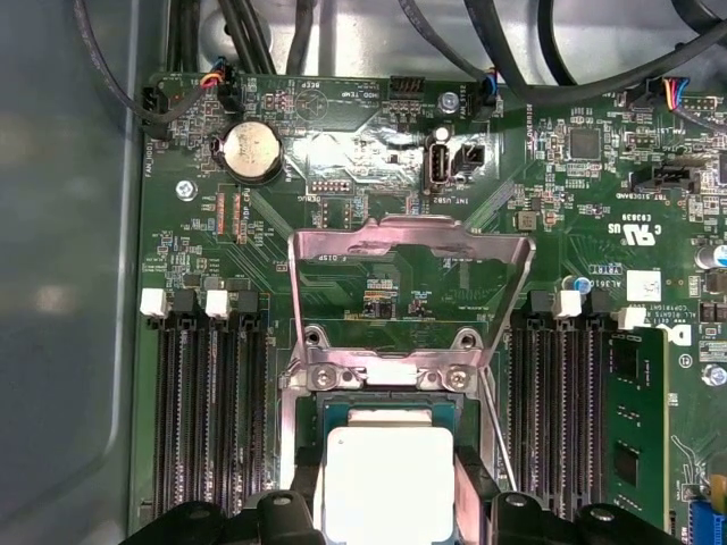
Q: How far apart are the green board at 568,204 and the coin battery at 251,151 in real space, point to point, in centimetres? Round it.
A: 12 centimetres
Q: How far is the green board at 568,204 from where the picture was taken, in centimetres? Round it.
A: 17 centimetres
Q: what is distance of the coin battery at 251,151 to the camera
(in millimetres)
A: 157 millimetres
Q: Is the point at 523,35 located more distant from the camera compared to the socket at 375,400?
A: yes
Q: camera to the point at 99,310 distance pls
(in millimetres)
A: 141 millimetres
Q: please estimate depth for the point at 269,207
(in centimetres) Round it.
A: 16 centimetres
